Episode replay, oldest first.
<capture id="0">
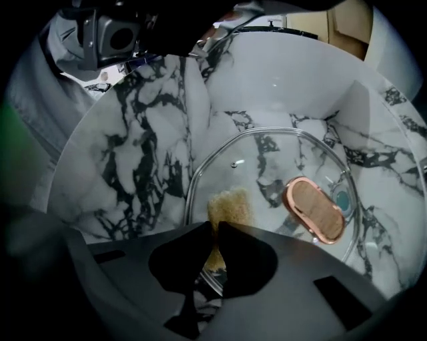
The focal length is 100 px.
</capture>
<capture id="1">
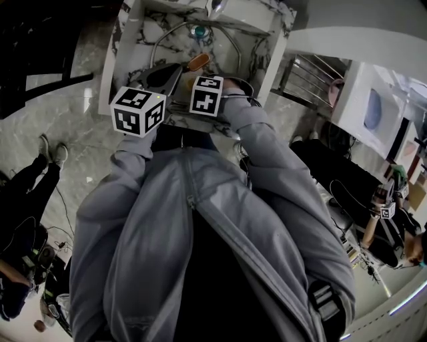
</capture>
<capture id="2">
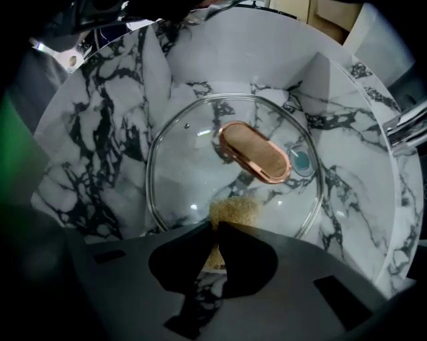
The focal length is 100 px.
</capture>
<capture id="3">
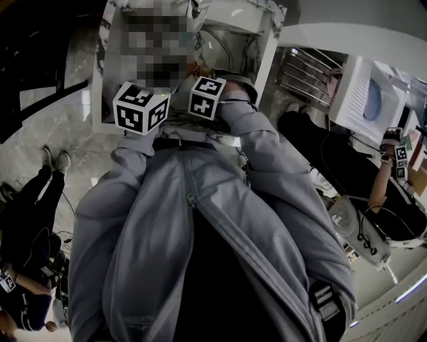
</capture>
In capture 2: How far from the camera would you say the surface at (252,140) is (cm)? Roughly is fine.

Around 8 centimetres

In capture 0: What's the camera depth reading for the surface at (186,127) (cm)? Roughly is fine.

Around 15 centimetres

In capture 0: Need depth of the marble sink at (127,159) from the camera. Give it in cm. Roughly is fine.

Around 7 centimetres

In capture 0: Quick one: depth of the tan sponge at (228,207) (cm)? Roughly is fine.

Around 12 centimetres

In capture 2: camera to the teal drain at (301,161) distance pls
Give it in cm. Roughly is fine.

Around 15 centimetres

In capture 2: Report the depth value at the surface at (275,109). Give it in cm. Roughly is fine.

Around 17 centimetres

